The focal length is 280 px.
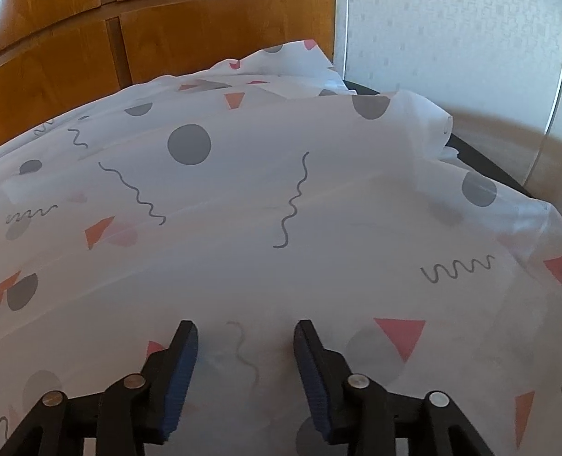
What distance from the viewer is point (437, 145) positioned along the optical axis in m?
0.20

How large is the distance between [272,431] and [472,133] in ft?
1.49

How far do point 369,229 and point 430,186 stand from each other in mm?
75

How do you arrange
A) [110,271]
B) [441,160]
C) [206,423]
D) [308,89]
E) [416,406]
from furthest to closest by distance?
[308,89] > [441,160] > [110,271] > [206,423] > [416,406]

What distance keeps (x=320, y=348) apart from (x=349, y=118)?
0.16 m

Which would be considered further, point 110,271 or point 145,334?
point 110,271

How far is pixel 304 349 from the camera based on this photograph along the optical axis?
9.9 cm

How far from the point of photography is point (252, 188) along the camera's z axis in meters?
0.19

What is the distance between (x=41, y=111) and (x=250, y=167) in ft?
1.12

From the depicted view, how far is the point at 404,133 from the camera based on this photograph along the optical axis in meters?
0.19

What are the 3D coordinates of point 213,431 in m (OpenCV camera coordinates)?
(-0.024, 0.079, 0.087)

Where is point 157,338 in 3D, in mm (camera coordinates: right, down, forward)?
(-57, 51, 115)

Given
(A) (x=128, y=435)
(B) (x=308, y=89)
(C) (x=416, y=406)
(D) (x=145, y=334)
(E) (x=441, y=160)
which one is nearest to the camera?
(A) (x=128, y=435)

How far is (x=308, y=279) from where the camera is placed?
144 mm

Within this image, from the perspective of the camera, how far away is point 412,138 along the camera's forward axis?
19.3 centimetres

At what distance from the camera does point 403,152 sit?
0.652 feet

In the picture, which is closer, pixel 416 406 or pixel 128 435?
pixel 128 435

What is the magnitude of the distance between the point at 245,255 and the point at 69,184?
0.567 feet

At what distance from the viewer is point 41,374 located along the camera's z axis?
90 mm

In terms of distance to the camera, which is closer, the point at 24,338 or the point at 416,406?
the point at 416,406

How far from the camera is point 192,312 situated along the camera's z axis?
12.6 centimetres

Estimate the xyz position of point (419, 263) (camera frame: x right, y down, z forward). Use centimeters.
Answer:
(8.4, 2.0, 15.5)

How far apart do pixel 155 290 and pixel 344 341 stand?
0.320ft
